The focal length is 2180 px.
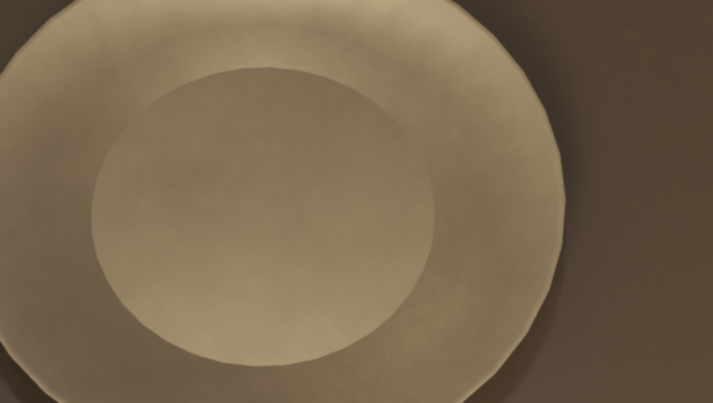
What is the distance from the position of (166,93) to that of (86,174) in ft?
0.181

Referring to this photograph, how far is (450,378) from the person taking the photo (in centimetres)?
90.9

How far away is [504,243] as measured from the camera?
0.947 metres

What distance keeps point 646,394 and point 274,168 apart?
0.633 feet

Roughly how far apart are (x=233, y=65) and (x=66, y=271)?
13.0 centimetres

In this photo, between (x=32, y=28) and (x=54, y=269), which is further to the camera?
(x=32, y=28)

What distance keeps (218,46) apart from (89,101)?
6.5 centimetres

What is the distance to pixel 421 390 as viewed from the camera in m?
0.908

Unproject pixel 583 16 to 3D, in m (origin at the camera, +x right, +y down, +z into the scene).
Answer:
(0.107, -0.087, 1.026)

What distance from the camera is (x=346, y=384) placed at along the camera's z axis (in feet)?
3.012

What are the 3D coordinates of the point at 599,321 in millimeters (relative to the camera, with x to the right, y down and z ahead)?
(105, 52, 946)

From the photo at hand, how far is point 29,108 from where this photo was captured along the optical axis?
97.2 cm

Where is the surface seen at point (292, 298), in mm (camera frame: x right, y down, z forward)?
(-28, 42, 944)

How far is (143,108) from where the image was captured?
98.9 centimetres

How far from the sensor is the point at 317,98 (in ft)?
3.263

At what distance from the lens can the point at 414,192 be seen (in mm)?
971

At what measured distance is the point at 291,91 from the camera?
39.22 inches

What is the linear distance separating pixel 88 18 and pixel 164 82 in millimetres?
45

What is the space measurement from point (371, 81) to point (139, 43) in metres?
0.107
